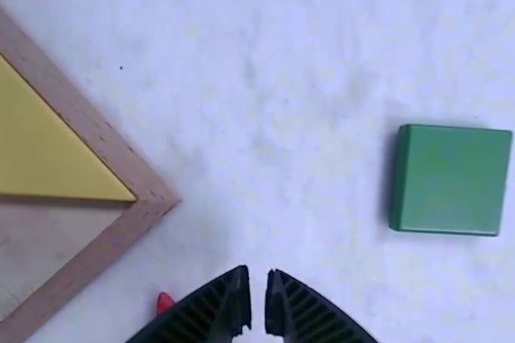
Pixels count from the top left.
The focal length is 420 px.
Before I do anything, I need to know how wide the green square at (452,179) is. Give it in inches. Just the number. 1.4
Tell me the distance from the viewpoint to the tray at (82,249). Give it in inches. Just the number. 5.6
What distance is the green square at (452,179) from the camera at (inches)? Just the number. 5.4
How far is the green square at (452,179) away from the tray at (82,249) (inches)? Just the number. 4.9
